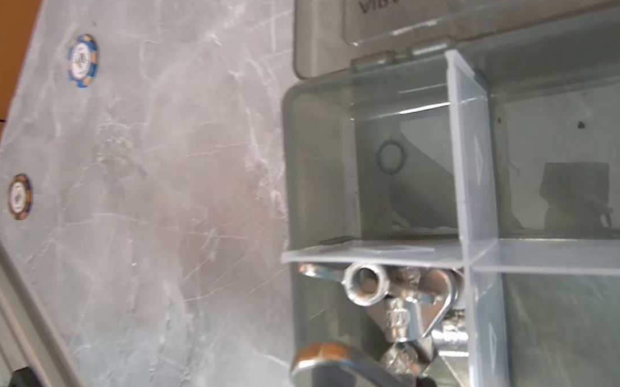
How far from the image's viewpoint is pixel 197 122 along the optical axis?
0.890ft

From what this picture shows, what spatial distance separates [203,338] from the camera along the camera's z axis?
27.0 cm

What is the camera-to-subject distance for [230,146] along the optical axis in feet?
0.833

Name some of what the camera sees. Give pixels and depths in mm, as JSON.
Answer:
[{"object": "pale divider", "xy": [472, 179], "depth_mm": 117}]

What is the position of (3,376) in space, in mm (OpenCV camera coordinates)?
(-288, 165, 440)

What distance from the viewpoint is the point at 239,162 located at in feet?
0.817

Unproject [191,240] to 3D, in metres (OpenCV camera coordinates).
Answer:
(-0.075, 0.028, 0.277)

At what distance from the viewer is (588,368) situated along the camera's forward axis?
0.443 ft

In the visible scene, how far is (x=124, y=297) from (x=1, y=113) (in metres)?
0.292

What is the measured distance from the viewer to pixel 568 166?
13.7cm

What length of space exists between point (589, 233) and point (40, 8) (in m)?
0.501

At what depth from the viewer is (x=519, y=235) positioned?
0.149 metres

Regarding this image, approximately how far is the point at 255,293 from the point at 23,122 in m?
0.313

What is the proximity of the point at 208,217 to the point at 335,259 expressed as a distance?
0.477 ft

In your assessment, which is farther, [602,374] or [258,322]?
[258,322]

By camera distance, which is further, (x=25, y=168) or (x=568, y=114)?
(x=25, y=168)

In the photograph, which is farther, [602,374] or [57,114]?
[57,114]

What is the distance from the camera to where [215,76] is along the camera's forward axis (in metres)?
0.261
